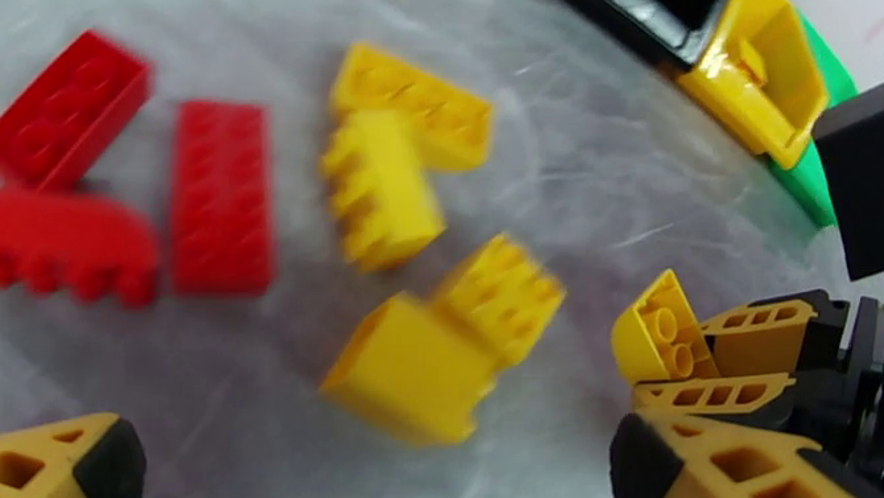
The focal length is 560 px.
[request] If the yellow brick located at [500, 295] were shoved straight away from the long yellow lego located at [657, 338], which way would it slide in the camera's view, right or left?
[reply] left
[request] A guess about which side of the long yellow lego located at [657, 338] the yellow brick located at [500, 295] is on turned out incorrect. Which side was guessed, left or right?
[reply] right
